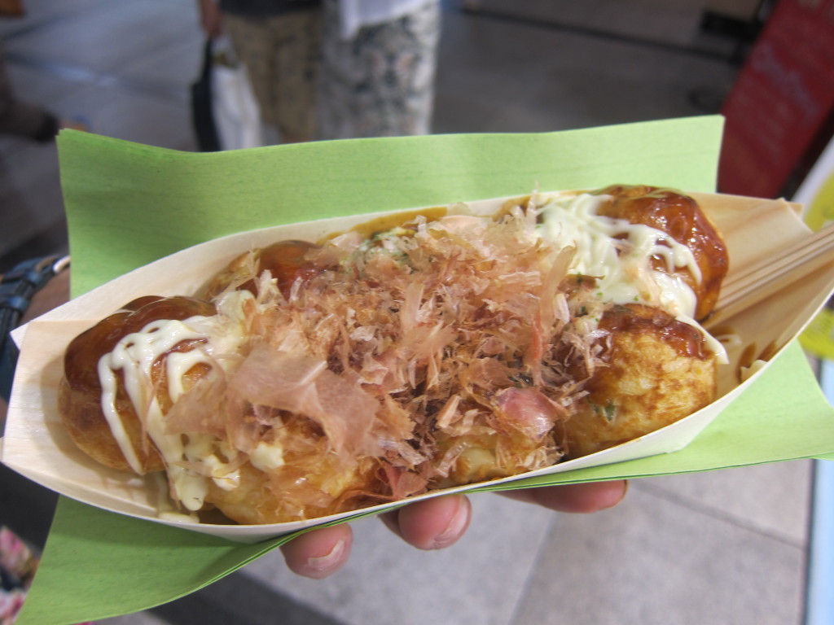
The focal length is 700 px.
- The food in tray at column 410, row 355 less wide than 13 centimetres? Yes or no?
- Yes.
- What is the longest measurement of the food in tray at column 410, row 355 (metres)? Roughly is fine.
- My estimate is 0.17 metres.
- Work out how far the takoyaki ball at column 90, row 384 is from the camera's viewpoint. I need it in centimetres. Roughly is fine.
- Maybe 17 centimetres.
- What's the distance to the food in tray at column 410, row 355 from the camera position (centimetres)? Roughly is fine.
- I'd estimate 17 centimetres.
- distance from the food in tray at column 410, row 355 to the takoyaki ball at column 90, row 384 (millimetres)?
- Around 78 millimetres, point to point.
